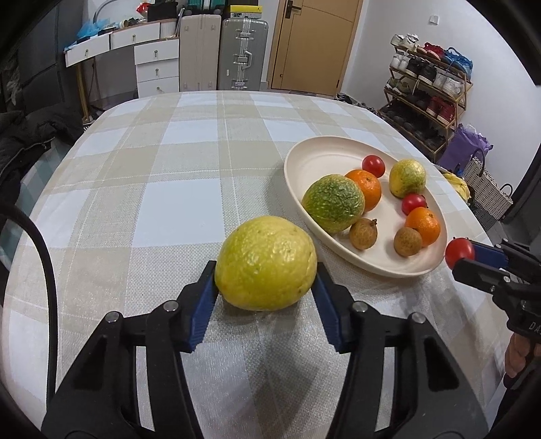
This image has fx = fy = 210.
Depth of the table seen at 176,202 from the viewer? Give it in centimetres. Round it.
around 21 cm

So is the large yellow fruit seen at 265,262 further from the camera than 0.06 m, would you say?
yes

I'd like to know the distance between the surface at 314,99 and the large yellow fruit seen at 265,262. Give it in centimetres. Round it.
around 59 cm

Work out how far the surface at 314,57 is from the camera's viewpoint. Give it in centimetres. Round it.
around 226 cm

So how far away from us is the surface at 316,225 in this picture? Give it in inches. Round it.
around 7 in

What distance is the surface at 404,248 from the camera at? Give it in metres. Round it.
around 0.18 m

